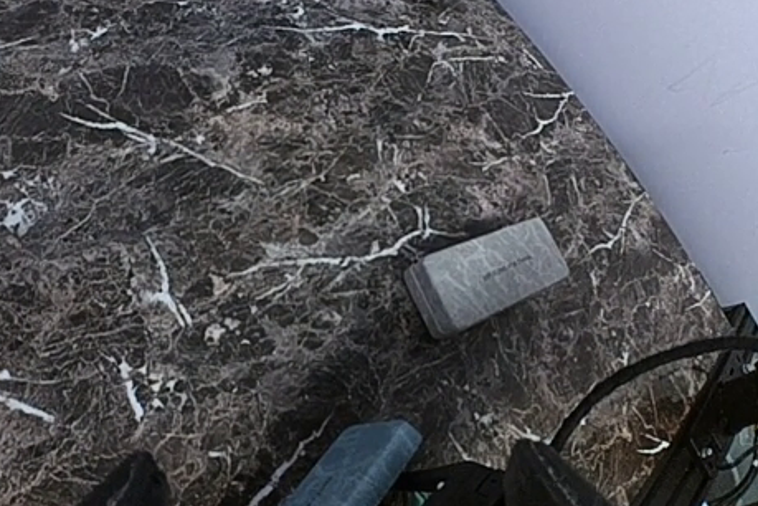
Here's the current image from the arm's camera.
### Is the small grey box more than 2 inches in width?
yes

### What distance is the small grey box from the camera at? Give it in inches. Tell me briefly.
I'd estimate 17.2 inches.

